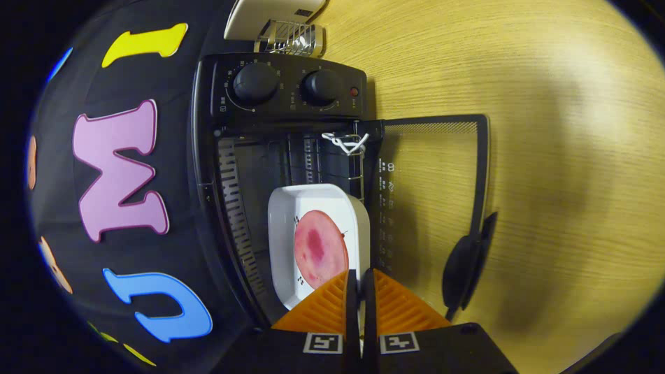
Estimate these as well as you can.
If you measured from the camera, would the open toaster oven seen at [287, 89] or the spot at pixel [233, 321] be closer?
The open toaster oven seen at [287, 89]
If you measured from the camera, would the spot at pixel [211, 294] or the spot at pixel [533, 77] be closer?
The spot at pixel [533, 77]
If you measured from the camera, would the spot at pixel [527, 272] or the wooden table seen at [540, 95] be closer?
The wooden table seen at [540, 95]
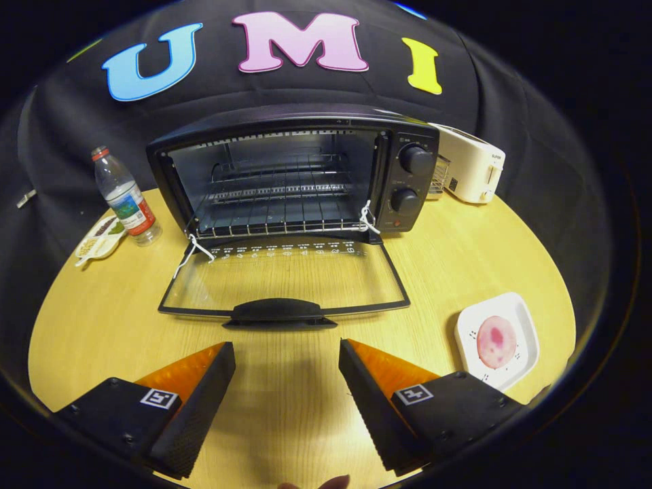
If you measured from the camera, would the spot at pixel [151, 354] or the spot at pixel [415, 259] be closer?
The spot at pixel [151, 354]
If you measured from the camera, would the spot at pixel [214, 350] or the spot at pixel [310, 229] be closer?
The spot at pixel [214, 350]
